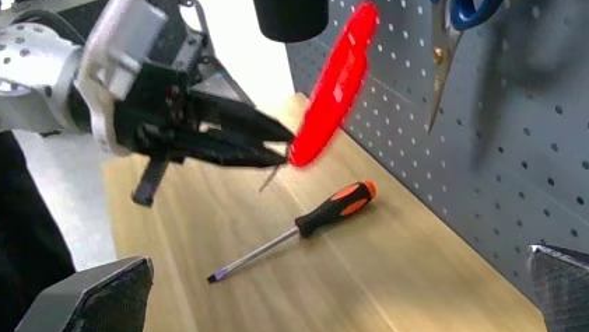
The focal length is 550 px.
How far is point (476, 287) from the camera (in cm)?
43.0
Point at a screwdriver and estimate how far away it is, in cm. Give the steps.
Location: (357, 195)
Edges: (207, 280), (373, 187)
Span in pixels = √((373 − 207)² + (280 − 187)²) = 190 px
True span ≈ 17.9 cm
Depth = focal length × true span ÷ span in pixels = 550 × 17.9 ÷ 190 = 51.8 cm
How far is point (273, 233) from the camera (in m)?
0.541
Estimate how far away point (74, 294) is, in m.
0.078
